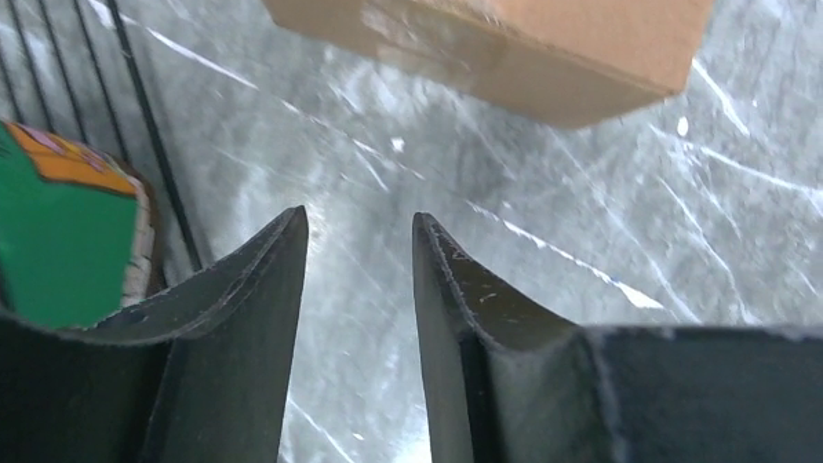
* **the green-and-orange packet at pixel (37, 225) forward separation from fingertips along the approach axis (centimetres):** 0.7
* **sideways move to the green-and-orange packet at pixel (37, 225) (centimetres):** 10.0 left
